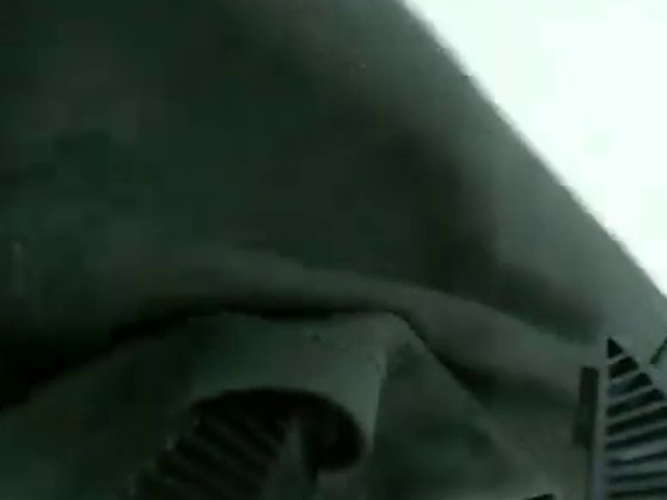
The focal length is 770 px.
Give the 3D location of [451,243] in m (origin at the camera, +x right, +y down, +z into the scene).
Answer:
(0.023, -0.001, 0.148)

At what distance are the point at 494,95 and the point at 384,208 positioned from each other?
0.133 feet

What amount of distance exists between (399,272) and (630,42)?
7.9 centimetres

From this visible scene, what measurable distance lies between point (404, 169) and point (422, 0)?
3.9 centimetres

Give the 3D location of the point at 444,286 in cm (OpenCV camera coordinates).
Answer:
(2.2, 0.7, 14.9)

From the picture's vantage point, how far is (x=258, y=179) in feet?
0.470

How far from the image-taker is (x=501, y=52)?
164 mm

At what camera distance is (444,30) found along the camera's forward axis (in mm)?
161

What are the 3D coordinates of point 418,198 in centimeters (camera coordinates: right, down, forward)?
(1.6, -1.0, 14.7)

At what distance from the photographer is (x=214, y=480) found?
9.5 cm

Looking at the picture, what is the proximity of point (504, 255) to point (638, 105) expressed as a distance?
0.055 m

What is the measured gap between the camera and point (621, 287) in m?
0.161

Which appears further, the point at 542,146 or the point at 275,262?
the point at 542,146

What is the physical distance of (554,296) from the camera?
0.508ft

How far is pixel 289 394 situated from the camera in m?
0.115

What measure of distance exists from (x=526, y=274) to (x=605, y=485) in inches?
2.63

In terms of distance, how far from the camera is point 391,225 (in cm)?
14.7

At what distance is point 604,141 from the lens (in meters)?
0.172
